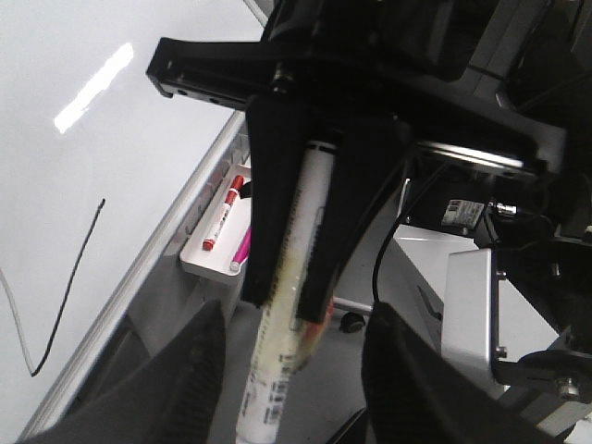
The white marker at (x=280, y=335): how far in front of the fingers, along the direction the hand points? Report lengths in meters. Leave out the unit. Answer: 0.031
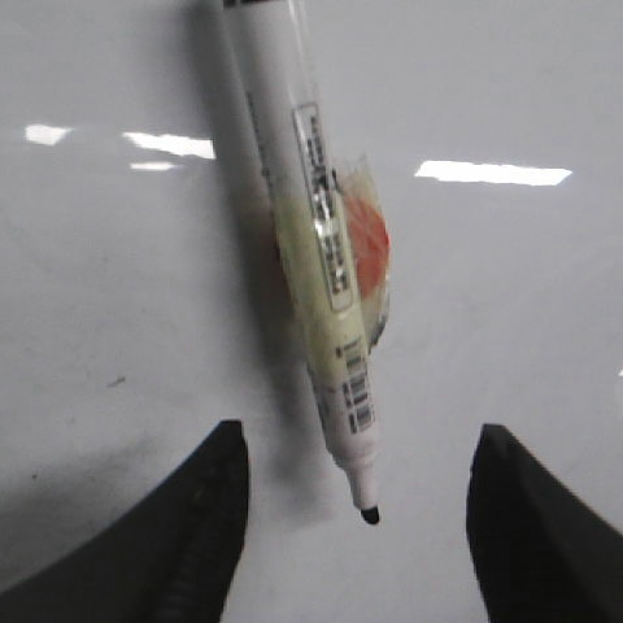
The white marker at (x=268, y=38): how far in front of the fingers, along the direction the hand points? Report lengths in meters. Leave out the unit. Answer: 0.033
